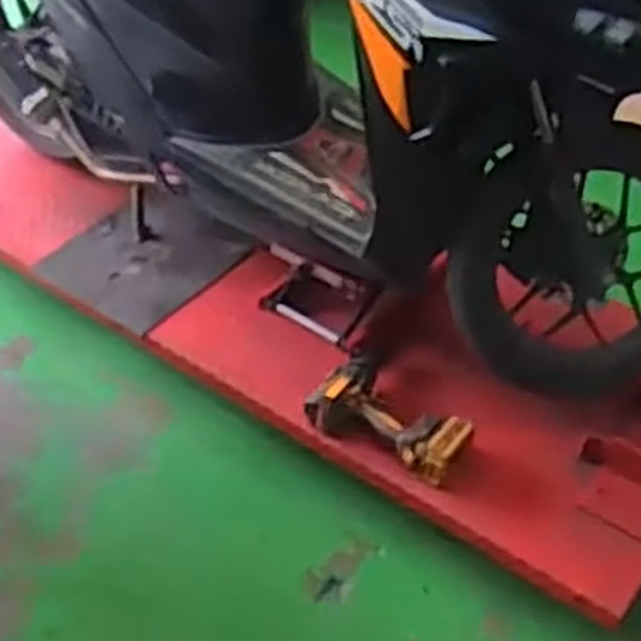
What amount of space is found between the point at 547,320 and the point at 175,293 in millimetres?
748

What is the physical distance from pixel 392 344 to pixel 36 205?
2.960 ft

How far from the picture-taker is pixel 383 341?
75.51 inches

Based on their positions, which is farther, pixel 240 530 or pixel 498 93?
pixel 240 530

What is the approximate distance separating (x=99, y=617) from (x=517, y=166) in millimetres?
991

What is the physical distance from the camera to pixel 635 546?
5.419 feet

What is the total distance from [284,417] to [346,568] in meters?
0.31

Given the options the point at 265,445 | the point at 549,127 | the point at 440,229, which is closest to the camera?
the point at 549,127

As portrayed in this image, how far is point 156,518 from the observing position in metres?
1.82

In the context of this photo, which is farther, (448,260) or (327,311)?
(327,311)

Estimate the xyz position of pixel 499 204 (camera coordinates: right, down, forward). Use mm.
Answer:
(289, -188, 1671)

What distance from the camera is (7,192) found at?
2.32 metres

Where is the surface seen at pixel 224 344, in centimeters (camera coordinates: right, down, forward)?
(-18.5, 4.5, 198.6)

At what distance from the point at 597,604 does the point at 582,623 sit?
0.139 ft

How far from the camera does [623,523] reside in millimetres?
1682

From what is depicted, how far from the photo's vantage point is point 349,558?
176.5 cm

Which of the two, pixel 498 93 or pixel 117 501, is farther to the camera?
pixel 117 501

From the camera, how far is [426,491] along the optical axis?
1.72 meters

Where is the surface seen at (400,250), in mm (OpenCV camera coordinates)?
(134, -119, 1740)

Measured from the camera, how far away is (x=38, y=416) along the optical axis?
1.95 metres

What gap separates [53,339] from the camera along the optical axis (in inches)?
79.79

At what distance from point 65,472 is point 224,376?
340mm

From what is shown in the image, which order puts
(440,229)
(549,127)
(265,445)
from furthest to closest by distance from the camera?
(265,445) → (440,229) → (549,127)
